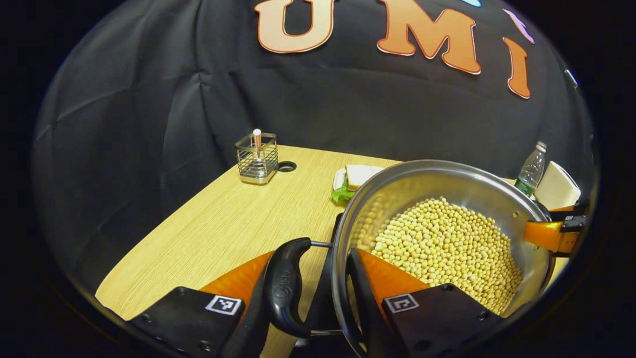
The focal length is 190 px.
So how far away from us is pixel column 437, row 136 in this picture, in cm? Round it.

49 centimetres

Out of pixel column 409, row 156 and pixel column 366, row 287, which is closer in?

pixel column 366, row 287

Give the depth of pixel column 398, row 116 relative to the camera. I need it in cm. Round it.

50 centimetres

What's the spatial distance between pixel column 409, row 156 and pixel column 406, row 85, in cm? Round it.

26 centimetres

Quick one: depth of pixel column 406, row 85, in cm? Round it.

43 centimetres

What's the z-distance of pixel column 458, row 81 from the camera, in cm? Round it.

35 centimetres

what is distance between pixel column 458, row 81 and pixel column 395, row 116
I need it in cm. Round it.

24 centimetres

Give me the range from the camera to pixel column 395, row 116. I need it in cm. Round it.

50 centimetres

